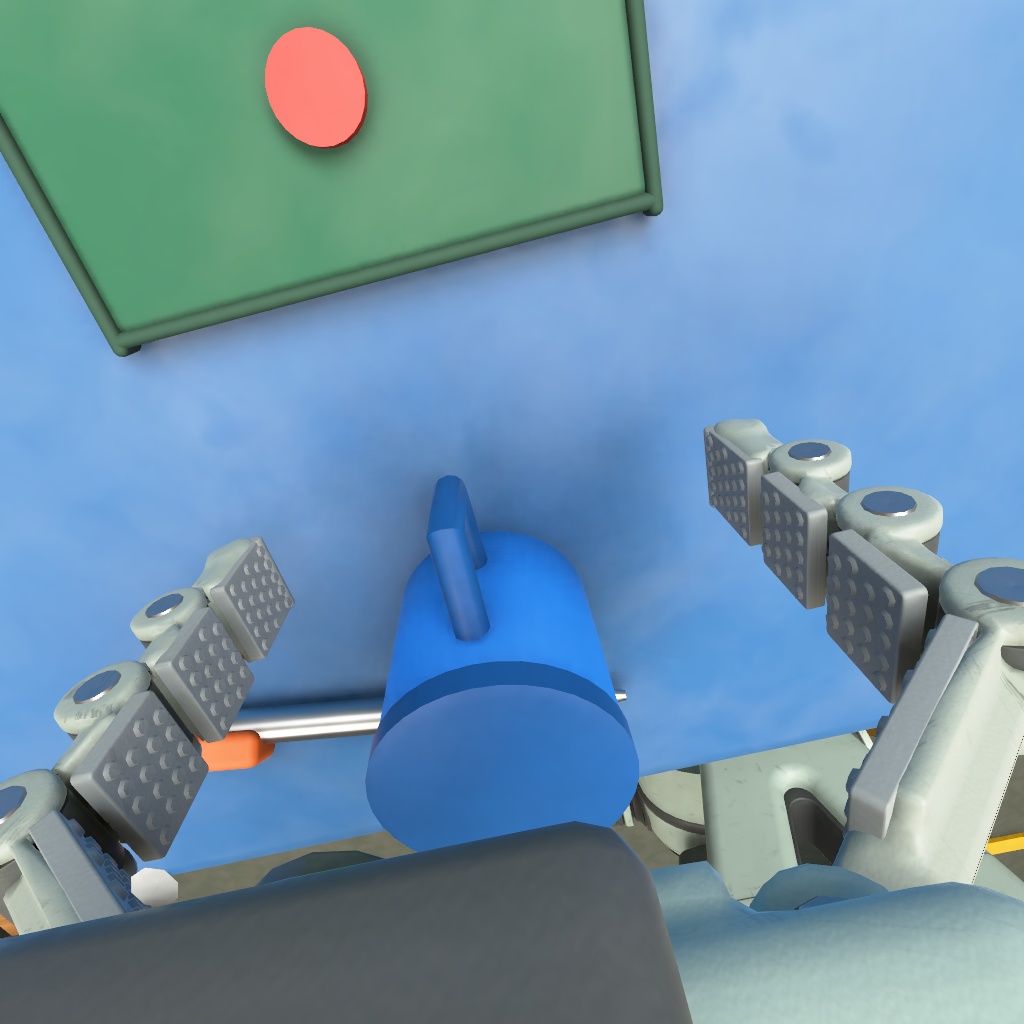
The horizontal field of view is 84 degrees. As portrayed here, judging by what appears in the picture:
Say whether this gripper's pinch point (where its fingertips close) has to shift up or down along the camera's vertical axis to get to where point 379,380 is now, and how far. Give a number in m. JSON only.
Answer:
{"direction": "up", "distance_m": 0.042}

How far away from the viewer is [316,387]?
173 mm

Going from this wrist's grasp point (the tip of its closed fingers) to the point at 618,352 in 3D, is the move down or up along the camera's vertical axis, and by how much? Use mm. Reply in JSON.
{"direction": "up", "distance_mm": 51}

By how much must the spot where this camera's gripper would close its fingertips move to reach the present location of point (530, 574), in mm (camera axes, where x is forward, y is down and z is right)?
(29, 18, 12)

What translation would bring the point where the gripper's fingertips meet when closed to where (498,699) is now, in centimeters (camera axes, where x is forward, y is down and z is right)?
(-1.6, 4.2, 0.3)

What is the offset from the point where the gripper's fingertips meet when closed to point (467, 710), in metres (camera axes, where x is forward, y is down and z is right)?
(-0.015, 0.045, -0.004)

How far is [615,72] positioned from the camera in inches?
5.29

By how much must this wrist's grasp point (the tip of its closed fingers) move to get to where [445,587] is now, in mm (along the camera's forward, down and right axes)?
(-5, 18, -11)

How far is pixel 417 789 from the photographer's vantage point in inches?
5.76

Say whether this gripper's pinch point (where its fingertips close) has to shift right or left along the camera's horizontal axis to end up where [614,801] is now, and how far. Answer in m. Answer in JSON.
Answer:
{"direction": "right", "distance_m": 0.034}

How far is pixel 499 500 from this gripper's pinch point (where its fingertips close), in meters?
0.045

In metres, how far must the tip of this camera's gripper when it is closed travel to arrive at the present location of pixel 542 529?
0.054

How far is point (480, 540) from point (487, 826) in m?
0.080

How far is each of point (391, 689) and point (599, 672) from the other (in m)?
0.058

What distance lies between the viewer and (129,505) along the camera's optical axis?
0.613 feet

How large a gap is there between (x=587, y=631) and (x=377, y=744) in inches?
2.66

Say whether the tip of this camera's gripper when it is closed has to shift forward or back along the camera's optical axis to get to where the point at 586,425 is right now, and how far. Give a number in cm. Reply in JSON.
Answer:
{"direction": "forward", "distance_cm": 3.4}

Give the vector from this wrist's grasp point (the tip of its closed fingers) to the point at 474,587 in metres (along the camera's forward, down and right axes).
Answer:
(-0.004, 0.018, -0.003)

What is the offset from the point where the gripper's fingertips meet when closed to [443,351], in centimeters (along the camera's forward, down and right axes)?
(2.0, -5.0, -1.4)

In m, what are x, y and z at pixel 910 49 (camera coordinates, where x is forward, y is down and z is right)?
(0.142, -0.116, 0.100)
